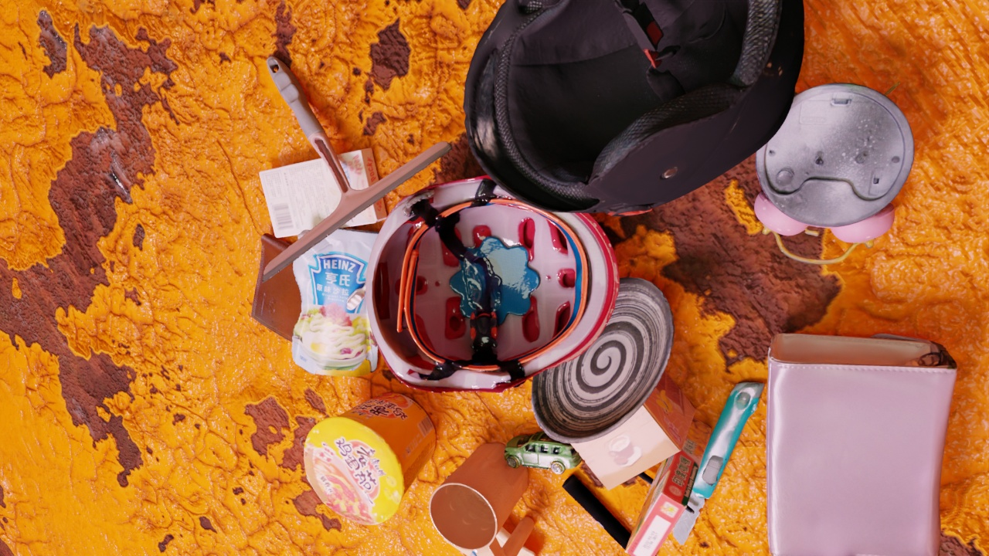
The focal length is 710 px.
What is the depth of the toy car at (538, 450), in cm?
80.8
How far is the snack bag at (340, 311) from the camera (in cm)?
86.1
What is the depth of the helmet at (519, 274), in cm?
72.2
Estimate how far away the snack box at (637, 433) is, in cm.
72.4
